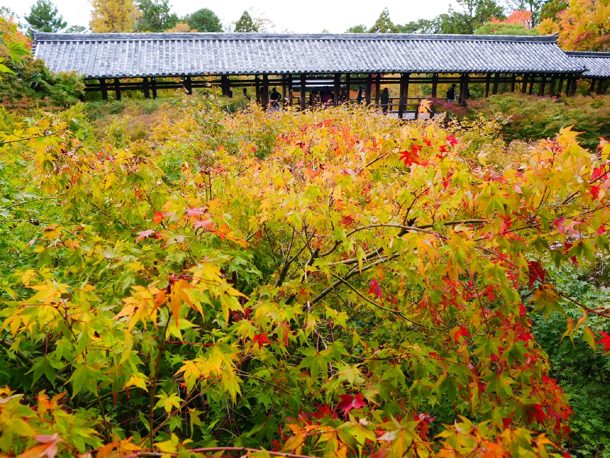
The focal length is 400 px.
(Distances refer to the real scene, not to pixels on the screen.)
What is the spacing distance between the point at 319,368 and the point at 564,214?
1.45 meters

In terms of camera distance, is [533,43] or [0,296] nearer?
[0,296]

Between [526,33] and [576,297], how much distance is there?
105 feet

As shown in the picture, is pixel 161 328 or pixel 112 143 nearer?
pixel 161 328

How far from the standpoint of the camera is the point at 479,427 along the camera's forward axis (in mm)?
1678

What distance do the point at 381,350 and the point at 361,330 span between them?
213cm

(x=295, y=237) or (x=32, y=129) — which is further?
(x=295, y=237)

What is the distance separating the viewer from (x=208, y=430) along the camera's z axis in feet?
8.59

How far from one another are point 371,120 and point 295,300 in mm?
7042

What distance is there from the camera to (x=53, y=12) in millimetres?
37719

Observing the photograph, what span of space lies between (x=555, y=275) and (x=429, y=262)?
410 centimetres

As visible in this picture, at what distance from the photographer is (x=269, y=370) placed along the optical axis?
238cm

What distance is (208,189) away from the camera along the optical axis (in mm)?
3043

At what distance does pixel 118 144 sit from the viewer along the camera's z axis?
30.9ft

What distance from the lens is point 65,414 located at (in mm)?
1387

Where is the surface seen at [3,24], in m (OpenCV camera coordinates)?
(-1.85, -1.26, 2.46)

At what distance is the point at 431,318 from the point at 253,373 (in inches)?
55.8

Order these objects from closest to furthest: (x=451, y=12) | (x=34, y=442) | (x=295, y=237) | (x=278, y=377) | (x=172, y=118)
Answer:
(x=34, y=442)
(x=278, y=377)
(x=295, y=237)
(x=172, y=118)
(x=451, y=12)

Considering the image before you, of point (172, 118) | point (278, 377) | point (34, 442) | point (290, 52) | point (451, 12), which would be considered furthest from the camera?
point (451, 12)

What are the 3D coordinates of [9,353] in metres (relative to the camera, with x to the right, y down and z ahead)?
(-1.46, 0.61, 1.97)

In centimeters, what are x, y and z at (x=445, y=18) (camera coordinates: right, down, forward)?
(1474, -2217, 4200)

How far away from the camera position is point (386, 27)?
38.0 meters

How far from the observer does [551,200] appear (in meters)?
1.92
